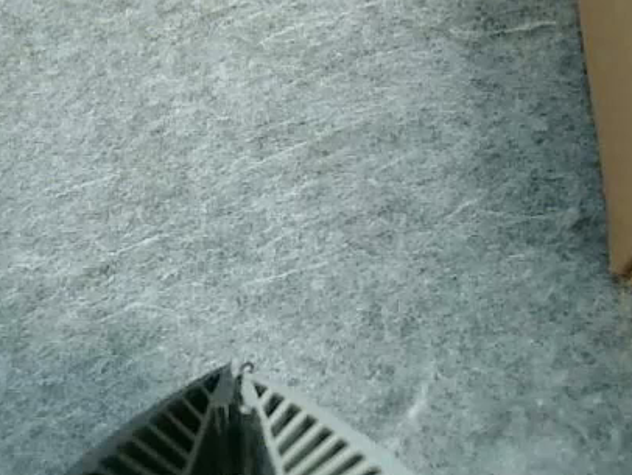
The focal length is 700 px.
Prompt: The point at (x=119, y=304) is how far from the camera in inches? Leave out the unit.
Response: 7.5

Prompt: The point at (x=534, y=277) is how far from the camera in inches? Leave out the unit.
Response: 7.2

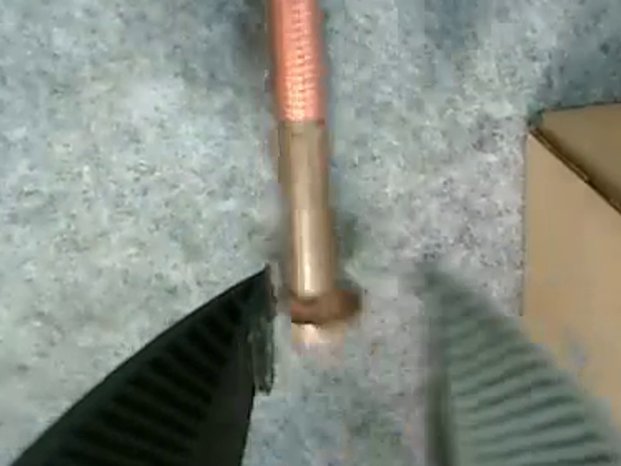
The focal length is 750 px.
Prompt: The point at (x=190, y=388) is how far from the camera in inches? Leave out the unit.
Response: 4.1

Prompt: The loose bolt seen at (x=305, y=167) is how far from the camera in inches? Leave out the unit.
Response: 5.8

